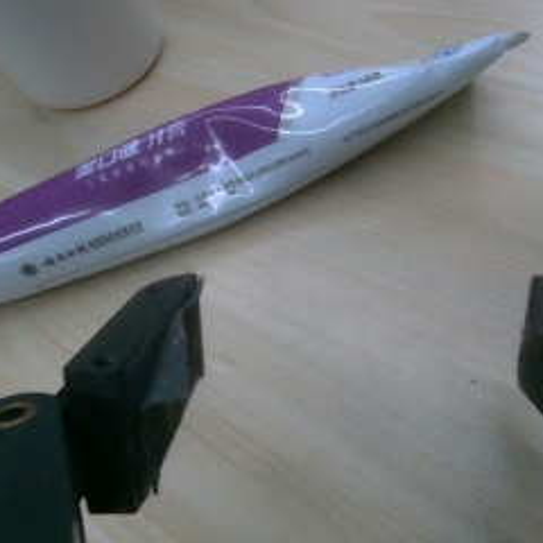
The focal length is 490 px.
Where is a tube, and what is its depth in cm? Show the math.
Position in the image: (177, 182)
Edges: (199, 110), (242, 217)
Size in pixels = √((242 - 199)² + (217 - 110)²) = 115 px
Real size ≈ 3.6 cm
Depth = focal length · real size / size in pixels = 490 · 3.6 / 115 = 15.3 cm
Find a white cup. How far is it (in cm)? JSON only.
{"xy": [75, 48], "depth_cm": 19.6}
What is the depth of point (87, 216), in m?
0.150
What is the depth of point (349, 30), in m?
0.212
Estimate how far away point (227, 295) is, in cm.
15.3
